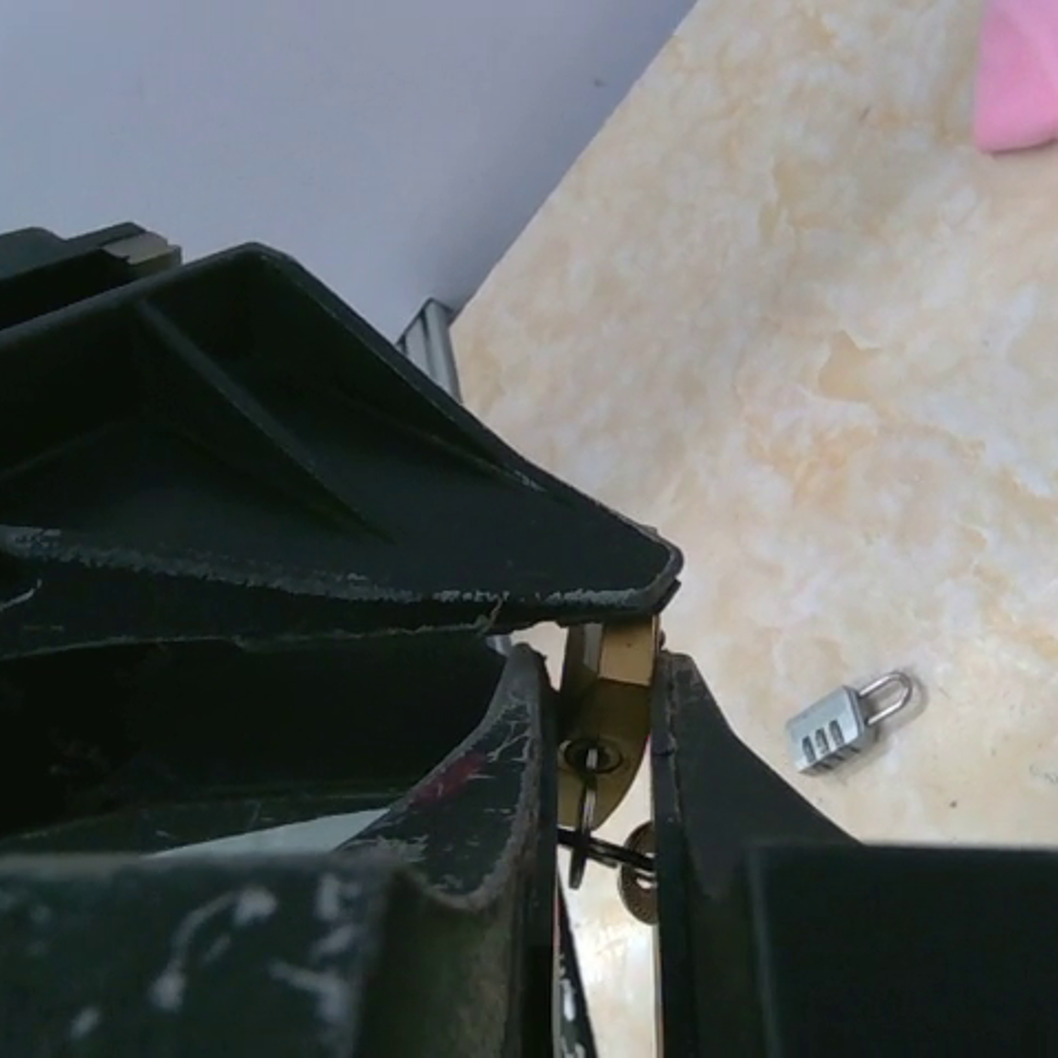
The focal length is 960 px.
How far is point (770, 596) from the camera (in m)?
0.404
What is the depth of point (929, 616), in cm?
34.5
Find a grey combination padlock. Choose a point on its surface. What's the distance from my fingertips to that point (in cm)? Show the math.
Where the fingertips would meet: at (625, 667), depth: about 14.9 cm
Grey combination padlock: at (834, 728), depth: about 34.6 cm
Forward = object depth - fingertip depth = 34.6 - 14.9 = 19.7 cm
Right of the fingertips: about 7.0 cm
Down from the fingertips: about 5.0 cm
Total distance = sqrt(forward^2 + right^2 + down^2) = sqrt(19.7^2 + 7.0^2 + 5.0^2) = 21.5 cm
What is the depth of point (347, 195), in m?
0.685
